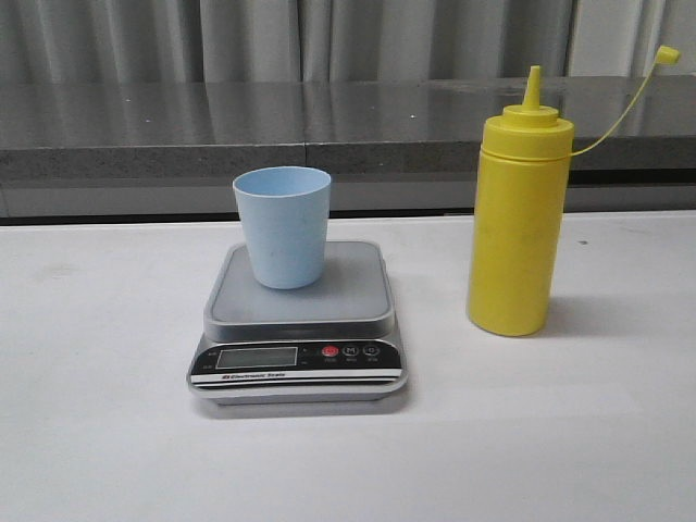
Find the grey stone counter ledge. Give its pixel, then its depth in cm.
(618, 125), 122.7 cm
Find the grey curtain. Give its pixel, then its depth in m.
(137, 40), 1.202 m
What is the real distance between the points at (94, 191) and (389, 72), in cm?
80.1
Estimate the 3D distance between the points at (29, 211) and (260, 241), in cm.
42.6
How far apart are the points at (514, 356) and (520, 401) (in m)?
0.052
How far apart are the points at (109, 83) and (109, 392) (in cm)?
112.3
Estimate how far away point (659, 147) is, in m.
0.634
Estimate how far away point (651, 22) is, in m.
1.159
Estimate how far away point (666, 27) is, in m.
1.172
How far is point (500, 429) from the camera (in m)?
0.334
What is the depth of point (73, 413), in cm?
34.9
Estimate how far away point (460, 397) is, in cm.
36.2
